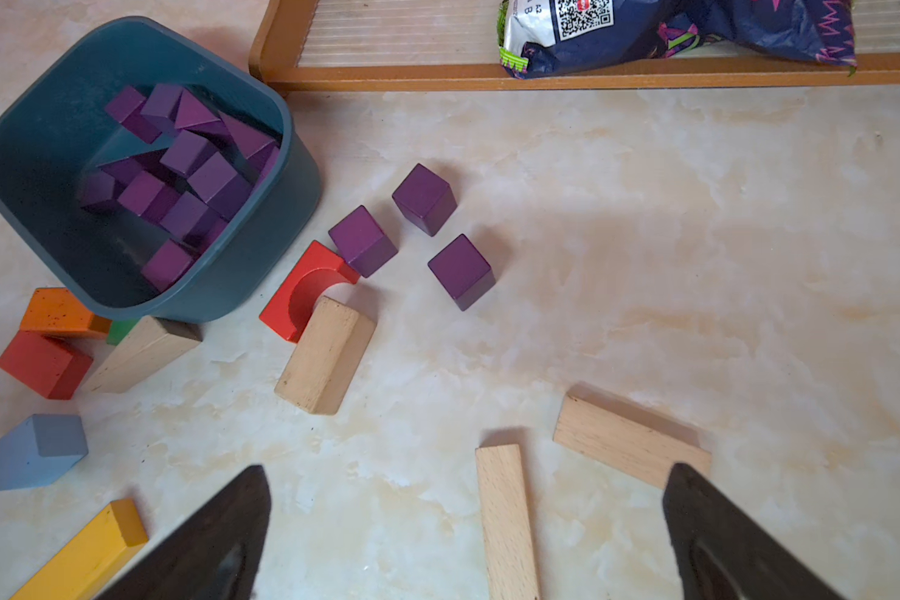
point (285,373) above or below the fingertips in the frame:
above
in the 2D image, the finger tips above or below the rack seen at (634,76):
below
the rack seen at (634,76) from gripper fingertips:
27.5 cm
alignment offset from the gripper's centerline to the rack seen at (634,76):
right 11.5 cm; up 6.6 cm
